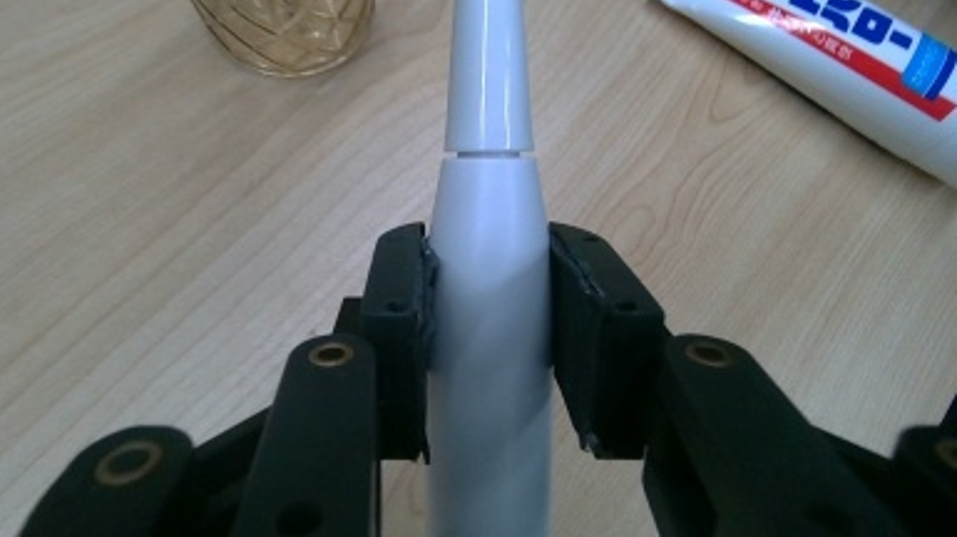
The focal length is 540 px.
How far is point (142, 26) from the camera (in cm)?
22.2
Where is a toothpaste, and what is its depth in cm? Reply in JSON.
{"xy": [866, 65], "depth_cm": 21.2}
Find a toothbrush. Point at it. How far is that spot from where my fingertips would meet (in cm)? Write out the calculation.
Where the fingertips would meet: at (476, 274), depth ≈ 11.4 cm
Toothbrush: at (490, 356), depth ≈ 8.6 cm
Forward = object depth − fingertip depth = 8.6 − 11.4 = -2.8 cm
Right of the fingertips ≈ 0.0 cm
Down from the fingertips ≈ 1.1 cm
Straight-line distance = √(forward² + right² + down²) = √((-2.8)² + 0.0² + 1.1²) = 3.0 cm
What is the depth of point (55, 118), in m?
0.207
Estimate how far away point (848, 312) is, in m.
0.210
